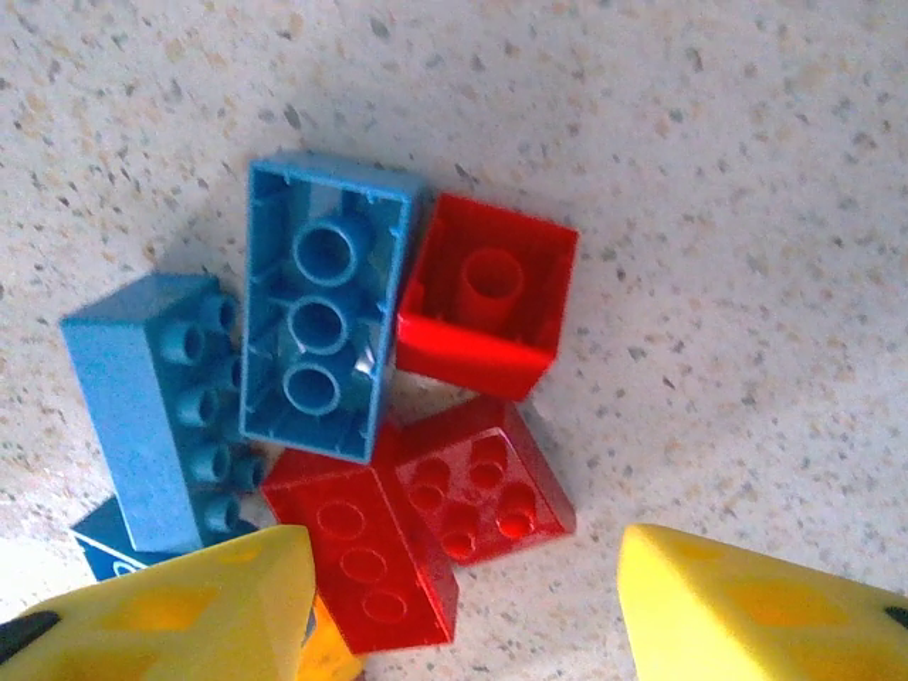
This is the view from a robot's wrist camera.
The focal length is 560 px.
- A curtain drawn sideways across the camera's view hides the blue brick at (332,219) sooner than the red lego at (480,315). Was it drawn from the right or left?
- Left.
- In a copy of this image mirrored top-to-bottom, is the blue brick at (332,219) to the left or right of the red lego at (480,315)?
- Left.
